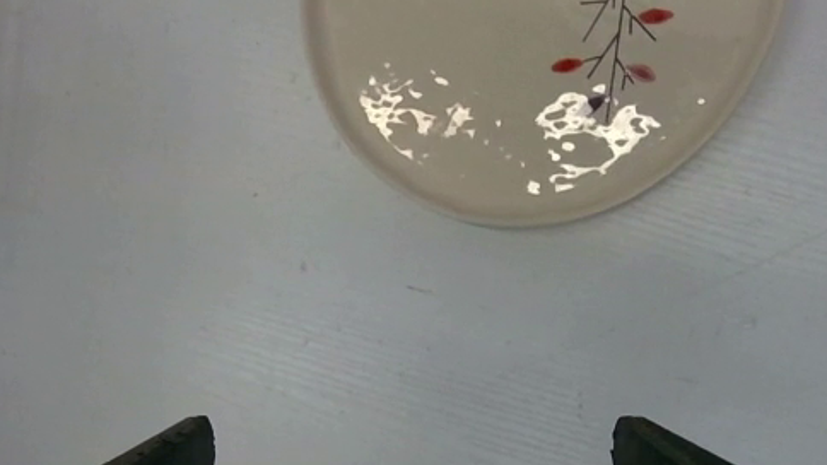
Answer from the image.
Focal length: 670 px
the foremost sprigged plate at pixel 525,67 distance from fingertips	8.4 in
